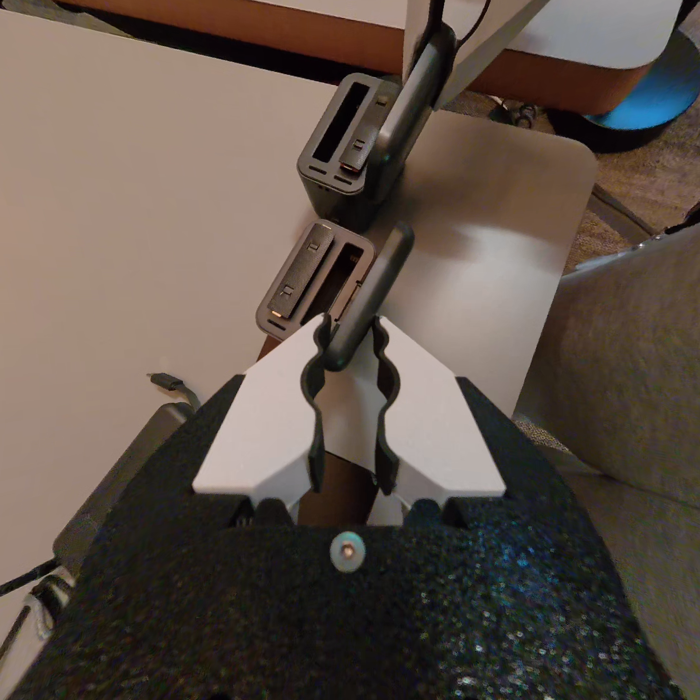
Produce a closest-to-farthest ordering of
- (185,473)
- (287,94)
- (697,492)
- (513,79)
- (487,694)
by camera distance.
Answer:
(487,694)
(185,473)
(697,492)
(513,79)
(287,94)

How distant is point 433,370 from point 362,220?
14.6 centimetres

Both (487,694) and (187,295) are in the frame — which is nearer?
(487,694)

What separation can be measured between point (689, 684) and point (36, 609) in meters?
0.385

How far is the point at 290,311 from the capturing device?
163mm

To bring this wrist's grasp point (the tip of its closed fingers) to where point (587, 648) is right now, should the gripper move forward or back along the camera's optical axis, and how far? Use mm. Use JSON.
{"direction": "back", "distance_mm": 112}

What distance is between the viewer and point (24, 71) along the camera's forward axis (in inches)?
11.19

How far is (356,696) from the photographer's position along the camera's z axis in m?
0.037

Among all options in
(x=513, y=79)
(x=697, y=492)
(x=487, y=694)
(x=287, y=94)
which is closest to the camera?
(x=487, y=694)

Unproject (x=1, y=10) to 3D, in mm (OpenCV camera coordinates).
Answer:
(-355, -346, 299)

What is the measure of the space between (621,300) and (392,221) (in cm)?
16.3

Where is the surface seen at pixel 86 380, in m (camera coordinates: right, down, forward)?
(-0.210, 0.024, 0.235)

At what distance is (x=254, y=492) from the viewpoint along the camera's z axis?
6.3cm

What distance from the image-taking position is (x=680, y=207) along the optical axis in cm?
86.1

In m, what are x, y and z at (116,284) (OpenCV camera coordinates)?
(-0.192, -0.054, 0.242)

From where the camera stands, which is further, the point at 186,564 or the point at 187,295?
the point at 187,295

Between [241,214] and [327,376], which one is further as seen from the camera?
[241,214]

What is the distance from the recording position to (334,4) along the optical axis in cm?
21.9

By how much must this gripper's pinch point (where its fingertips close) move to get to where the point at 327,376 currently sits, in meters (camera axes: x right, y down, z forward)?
(-0.017, 0.034, 0.062)

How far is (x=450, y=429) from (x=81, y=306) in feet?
1.001

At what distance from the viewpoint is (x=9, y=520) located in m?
0.229

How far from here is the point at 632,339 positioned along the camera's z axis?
178mm

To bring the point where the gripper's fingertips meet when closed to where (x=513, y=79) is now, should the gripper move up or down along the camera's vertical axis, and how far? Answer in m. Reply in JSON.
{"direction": "up", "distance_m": 0.180}

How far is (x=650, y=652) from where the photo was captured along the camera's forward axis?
0.043 metres

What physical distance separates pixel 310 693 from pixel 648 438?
0.221 m

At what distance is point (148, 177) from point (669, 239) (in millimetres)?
399

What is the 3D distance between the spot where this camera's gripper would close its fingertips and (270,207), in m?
0.143
